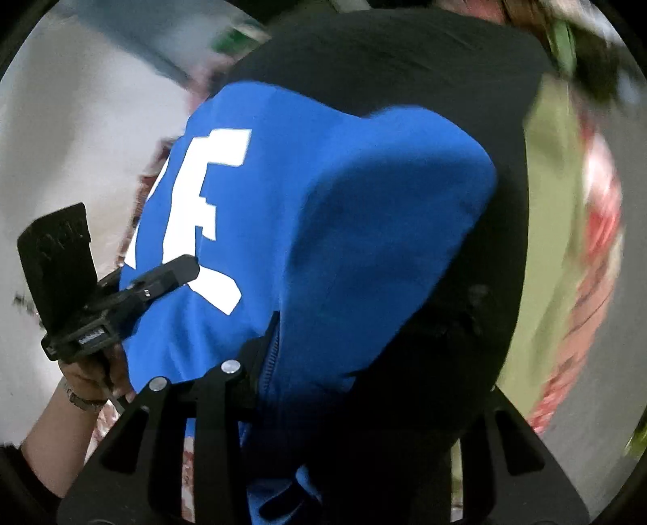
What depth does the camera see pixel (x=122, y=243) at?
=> 76.1 centimetres.
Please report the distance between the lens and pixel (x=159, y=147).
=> 70.4 centimetres.
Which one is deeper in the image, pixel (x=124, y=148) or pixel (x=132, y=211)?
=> Pixel (x=132, y=211).
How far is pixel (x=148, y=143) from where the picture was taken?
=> 69.0 centimetres.
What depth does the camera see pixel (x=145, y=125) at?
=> 64.9 centimetres.
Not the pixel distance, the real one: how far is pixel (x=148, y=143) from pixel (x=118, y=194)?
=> 22.6 centimetres.
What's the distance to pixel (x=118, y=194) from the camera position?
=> 69.0 centimetres.
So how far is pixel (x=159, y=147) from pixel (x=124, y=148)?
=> 15.4 centimetres.
